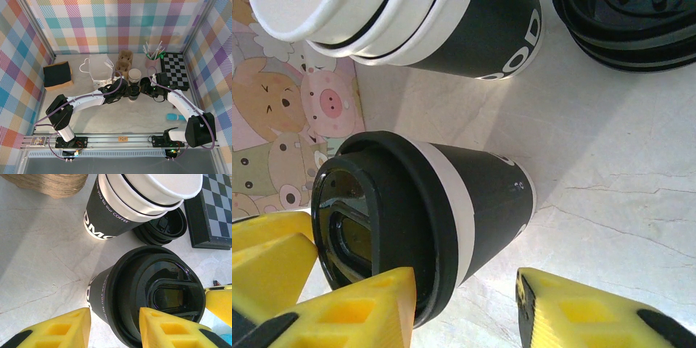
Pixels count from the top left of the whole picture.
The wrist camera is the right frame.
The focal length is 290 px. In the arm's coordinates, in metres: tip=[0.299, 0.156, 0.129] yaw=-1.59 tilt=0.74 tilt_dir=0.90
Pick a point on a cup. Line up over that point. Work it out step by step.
Cup: pixel (471, 203)
Going straight down, the gripper lands at: (568, 221)
Error right in the picture ≈ -0.016 m
Error up in the picture ≈ 0.022 m
Picture right, in the arm's axes = (cos(yaw), sin(yaw)) = (cos(-1.59), sin(-1.59)) = (-0.019, -1.000)
Picture up, in the arm's axes = (-sin(yaw), cos(yaw)) = (1.000, -0.019)
Move = error right × picture right + error up × picture up = -0.016 × (-0.019, -1.000) + 0.022 × (1.000, -0.019) = (0.022, 0.016) m
Goal = tip + move = (0.299, 0.156) + (0.022, 0.016) = (0.321, 0.172) m
Length of the move = √(0.022² + 0.016²) = 0.027 m
Already lined up (within 0.02 m)? 0.027 ≥ 0.02, so no
